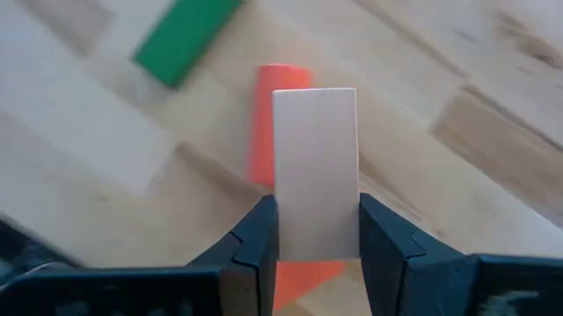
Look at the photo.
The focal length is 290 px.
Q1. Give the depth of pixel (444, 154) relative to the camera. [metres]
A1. The camera is 0.176 m from pixel (444, 154).

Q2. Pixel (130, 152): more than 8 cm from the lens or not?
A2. Yep

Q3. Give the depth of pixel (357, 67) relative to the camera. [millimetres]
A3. Roughly 170 mm.

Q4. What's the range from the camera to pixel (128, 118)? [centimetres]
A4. About 16.5 cm.

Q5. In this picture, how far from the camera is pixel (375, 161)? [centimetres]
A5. About 17.4 cm from the camera.

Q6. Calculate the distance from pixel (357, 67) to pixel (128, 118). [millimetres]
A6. It's about 138 mm.

